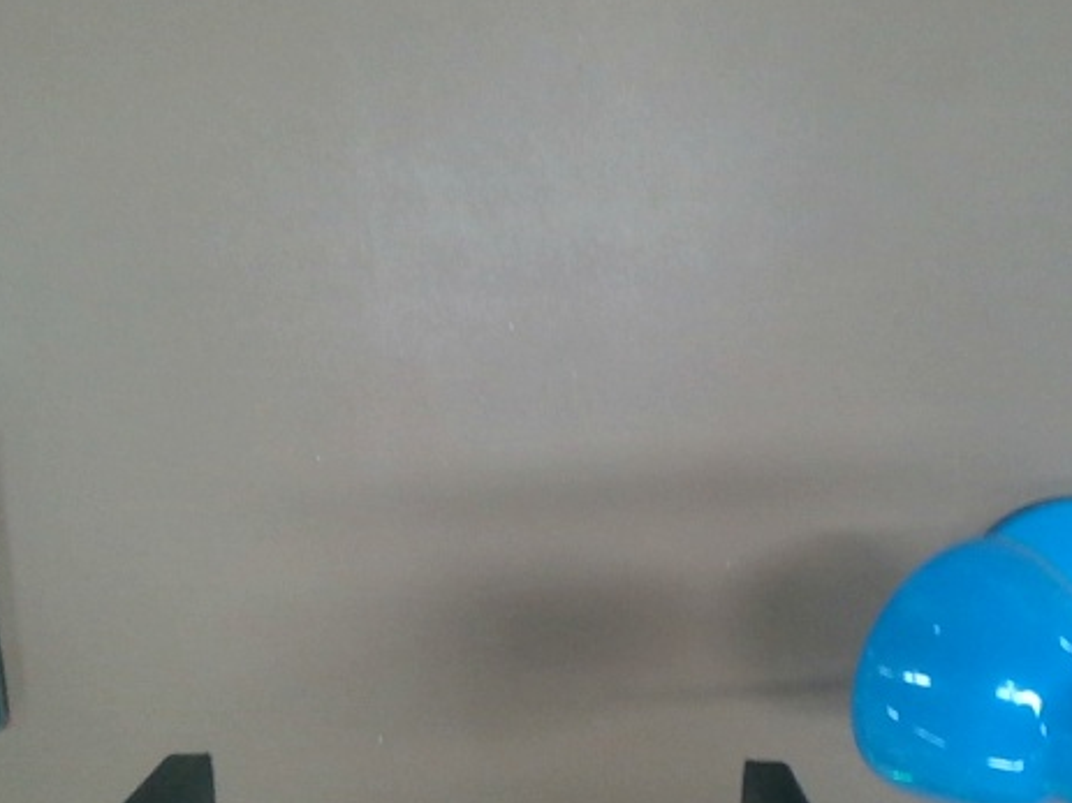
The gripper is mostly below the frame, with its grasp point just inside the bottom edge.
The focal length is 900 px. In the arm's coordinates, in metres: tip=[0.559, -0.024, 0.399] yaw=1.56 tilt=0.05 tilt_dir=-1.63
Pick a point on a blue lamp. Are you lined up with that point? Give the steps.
Blue lamp: at (1052, 686)
Where the gripper would land: (559, 476)
Offset right in the picture ~ 0.190 m
Offset up in the picture ~ -0.046 m
Picture right, in the arm's axes = (cos(yaw), sin(yaw)) = (cos(1.56), sin(1.56)) = (0.011, 1.000)
Picture up, in the arm's axes = (-sin(yaw), cos(yaw)) = (-1.000, 0.011)
Move = offset right * picture right + offset up * picture up = 0.190 * (0.011, 1.000) + (-0.046) * (-1.000, 0.011) = (0.048, 0.189) m
New position = tip + move = (0.559, -0.024) + (0.048, 0.189) = (0.607, 0.165) m
Length of the move = sqrt(0.048**2 + 0.189**2) = 0.195 m
Lined up (within 0.02 m)? 0.195 >= 0.02, so no
